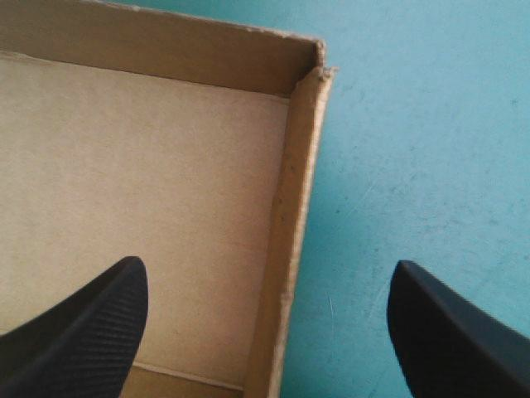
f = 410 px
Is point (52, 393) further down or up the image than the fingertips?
In the image, point (52, 393) appears further down.
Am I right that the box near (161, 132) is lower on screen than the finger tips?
No.
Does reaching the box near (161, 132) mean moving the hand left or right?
The answer is left.
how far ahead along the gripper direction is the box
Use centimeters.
Approximately 14.5 centimeters.
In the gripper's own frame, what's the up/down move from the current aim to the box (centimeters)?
1.1 centimeters up.
